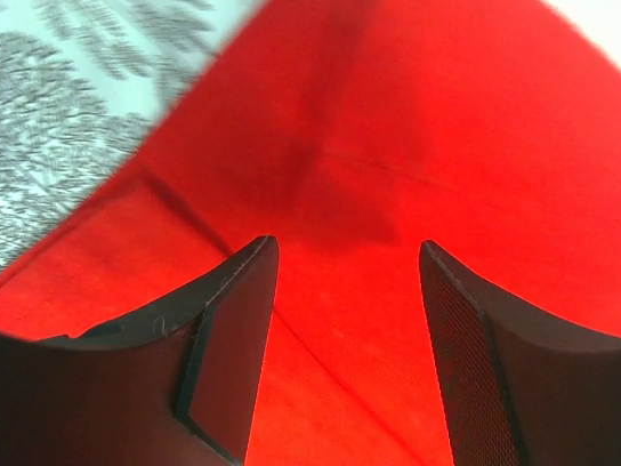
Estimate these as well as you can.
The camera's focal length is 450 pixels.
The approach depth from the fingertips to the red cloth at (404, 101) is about 3.8 cm.
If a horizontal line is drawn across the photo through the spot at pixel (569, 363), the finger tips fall above it.
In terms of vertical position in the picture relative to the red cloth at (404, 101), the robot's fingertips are further down.
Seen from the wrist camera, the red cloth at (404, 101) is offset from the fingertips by 2.0 cm to the right.
